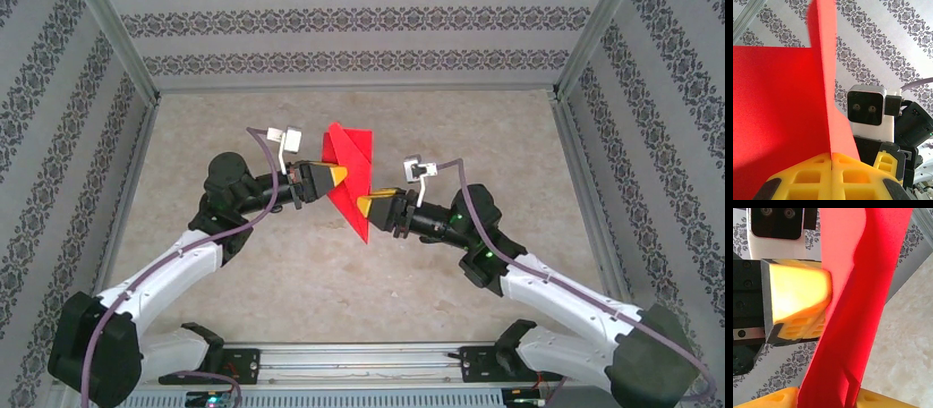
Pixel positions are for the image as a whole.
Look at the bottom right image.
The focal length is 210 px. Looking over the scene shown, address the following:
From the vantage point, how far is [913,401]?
39.2 cm

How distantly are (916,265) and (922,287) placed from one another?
20.3cm

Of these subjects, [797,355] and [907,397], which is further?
[797,355]

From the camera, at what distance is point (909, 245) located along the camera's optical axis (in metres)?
0.81

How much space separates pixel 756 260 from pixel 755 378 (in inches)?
25.11

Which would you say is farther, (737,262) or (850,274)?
(737,262)

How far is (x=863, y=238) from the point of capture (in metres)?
0.07

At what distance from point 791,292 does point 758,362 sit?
2.153 ft

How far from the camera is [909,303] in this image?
25.03 inches

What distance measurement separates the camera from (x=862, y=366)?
0.240 feet

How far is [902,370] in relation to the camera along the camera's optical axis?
1.525 feet

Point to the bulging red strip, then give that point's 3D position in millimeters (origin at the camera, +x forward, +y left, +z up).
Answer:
(866, 267), at (73, -11, 14)

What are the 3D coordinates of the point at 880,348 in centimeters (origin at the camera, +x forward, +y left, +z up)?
(57.7, -12.7, -11.1)

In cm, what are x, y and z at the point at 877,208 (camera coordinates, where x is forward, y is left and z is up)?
(7.1, -1.4, 3.3)

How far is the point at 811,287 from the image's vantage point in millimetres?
106

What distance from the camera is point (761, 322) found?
0.558 ft

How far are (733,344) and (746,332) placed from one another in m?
0.01

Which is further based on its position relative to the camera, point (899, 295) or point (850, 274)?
point (899, 295)
